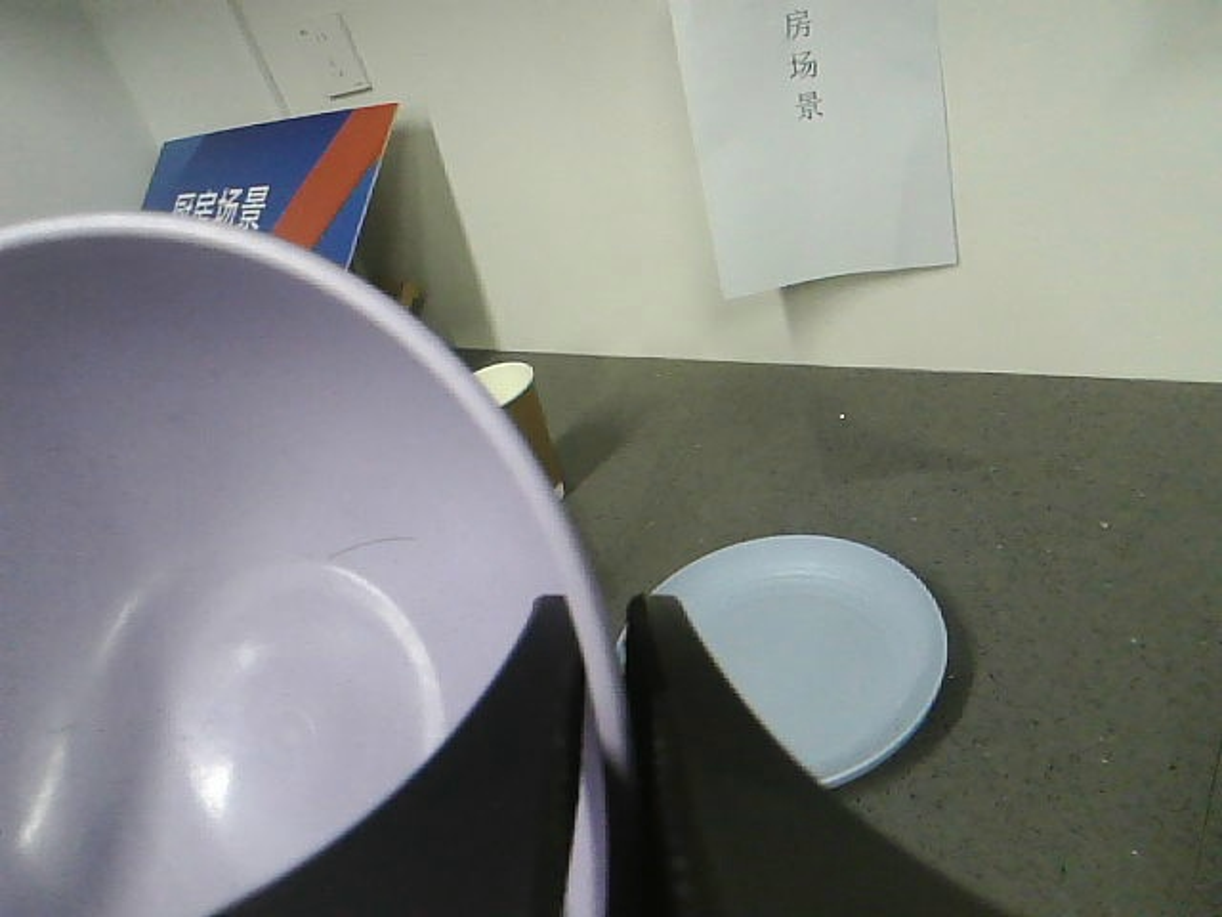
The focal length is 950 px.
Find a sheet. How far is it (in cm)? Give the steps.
Location: (812, 142)
Edge pixels: (696, 150), (946, 112)
Size in pixels = √((946 − 696)² + (150 − 112)²) = 253 px
Physical size ≈ 20.2 cm
Distance = focal length × physical size ÷ size in pixels = 950 × 20.2 ÷ 253 = 75.8 cm
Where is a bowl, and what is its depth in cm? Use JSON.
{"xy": [249, 633], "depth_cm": 17.2}
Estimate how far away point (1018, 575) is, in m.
0.650
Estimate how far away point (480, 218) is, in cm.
113.8
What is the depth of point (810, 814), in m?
0.072
